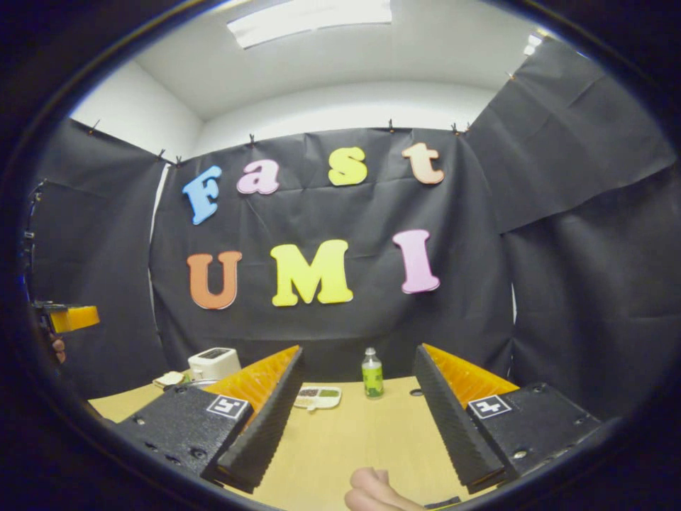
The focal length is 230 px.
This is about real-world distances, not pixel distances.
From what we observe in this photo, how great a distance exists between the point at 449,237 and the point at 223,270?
3.513 feet

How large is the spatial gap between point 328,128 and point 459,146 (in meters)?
0.889

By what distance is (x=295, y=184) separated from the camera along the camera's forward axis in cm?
113.3

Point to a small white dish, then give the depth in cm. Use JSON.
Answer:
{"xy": [317, 397], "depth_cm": 60.2}

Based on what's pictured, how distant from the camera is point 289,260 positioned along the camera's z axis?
102.7 cm

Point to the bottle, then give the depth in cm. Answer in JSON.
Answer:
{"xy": [371, 374], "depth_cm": 58.9}

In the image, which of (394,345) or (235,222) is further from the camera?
(235,222)

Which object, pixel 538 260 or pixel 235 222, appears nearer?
pixel 538 260

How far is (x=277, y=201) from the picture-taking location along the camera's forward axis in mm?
1101

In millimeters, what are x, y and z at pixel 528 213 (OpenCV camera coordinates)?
(767, -207, 692)

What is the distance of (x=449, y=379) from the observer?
0.326 feet

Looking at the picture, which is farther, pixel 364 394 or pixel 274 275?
pixel 274 275

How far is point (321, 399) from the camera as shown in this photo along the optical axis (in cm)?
58.6

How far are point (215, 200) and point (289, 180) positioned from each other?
418mm

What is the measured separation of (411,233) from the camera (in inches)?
38.75

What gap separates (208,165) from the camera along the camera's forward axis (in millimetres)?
1095

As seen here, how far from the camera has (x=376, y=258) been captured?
3.252ft

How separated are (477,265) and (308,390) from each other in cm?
91.1

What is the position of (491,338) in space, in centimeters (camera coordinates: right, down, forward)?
(67.5, 42.8, 80.3)
